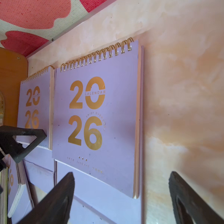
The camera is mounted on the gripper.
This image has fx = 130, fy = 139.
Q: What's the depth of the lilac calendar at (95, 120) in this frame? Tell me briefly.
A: Somewhere near 15.2 centimetres.
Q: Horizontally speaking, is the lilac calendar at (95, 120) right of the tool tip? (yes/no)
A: No.
